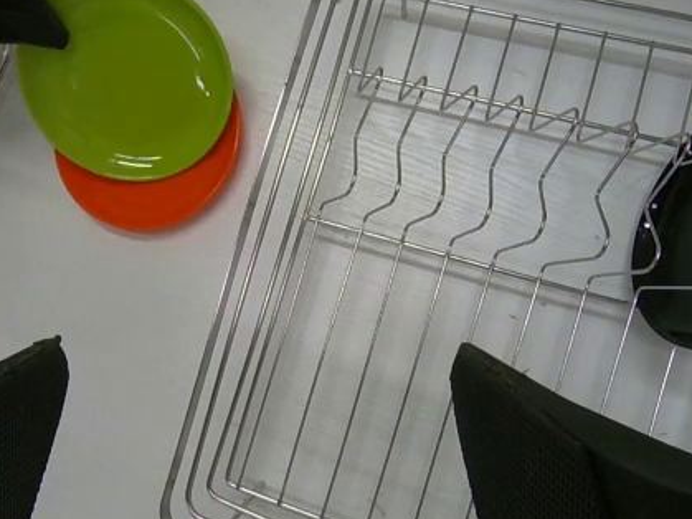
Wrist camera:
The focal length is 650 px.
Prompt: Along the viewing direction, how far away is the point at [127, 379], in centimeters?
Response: 47.9 centimeters

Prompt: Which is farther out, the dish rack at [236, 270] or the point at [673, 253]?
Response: the dish rack at [236, 270]

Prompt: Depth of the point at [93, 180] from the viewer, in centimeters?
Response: 49.1 centimeters

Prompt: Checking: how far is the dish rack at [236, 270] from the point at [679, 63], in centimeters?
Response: 33.6 centimeters

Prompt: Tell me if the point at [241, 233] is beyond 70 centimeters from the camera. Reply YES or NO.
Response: NO

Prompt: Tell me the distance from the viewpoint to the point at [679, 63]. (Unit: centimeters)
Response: 46.0 centimeters

